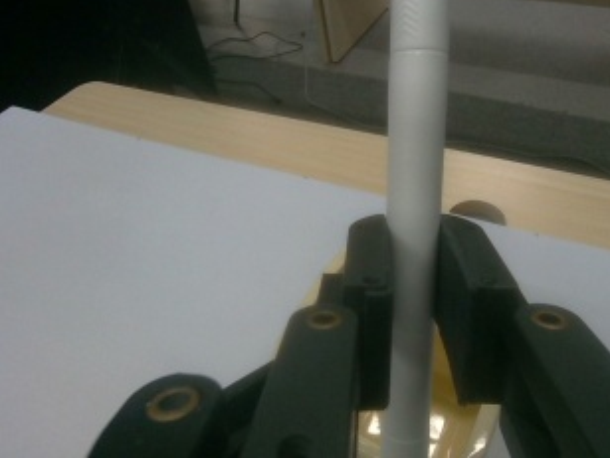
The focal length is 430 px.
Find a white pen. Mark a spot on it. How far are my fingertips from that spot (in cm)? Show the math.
Where the fingertips would meet: at (405, 245), depth ≈ 11.2 cm
White pen: at (414, 181), depth ≈ 8.9 cm
Ahead = object depth - fingertip depth = 8.9 - 11.2 = -2.3 cm
Right of the fingertips ≈ 0.0 cm
Down from the fingertips ≈ -1.4 cm
Total distance = √(ahead² + right² + down²) = √((-2.3)² + 0.0² + (-1.4)²) = 2.7 cm
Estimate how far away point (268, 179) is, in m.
0.386
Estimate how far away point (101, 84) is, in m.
0.549
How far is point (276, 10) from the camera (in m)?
2.044
